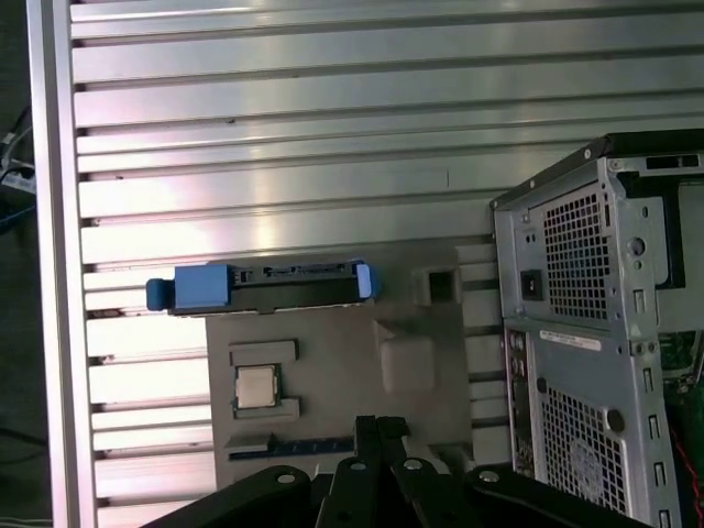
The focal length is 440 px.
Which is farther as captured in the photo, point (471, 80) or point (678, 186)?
point (471, 80)

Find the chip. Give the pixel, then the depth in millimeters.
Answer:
(255, 387), 356 millimeters

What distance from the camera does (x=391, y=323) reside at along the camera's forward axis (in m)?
0.37

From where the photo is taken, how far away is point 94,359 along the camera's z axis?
0.38 meters

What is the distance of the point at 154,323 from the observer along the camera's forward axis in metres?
0.37

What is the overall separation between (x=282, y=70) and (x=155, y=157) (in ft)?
0.44

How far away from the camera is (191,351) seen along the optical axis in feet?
1.23

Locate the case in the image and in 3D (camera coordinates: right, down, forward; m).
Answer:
(583, 331), at (0.134, 0.036, 0.249)

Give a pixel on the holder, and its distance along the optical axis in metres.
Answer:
[331,352], 0.367 metres

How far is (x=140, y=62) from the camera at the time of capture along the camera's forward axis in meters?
0.38

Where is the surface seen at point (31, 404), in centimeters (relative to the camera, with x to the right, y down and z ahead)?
(-85.5, 36.4, 116.0)

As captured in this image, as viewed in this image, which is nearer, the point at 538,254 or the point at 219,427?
the point at 538,254

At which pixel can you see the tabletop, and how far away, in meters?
(276,110), 0.384 meters

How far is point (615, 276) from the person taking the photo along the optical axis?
0.705ft

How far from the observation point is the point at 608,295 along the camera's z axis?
22.2 cm

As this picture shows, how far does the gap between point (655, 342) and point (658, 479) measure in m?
0.06

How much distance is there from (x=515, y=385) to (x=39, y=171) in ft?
1.45

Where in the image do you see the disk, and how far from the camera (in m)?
[276,288], 0.223 m

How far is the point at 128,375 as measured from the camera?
0.37 metres

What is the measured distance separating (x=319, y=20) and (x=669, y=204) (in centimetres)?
31.7

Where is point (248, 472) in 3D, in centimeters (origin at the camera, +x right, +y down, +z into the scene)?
(-8.4, 16.9, 36.0)

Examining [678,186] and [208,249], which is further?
[208,249]
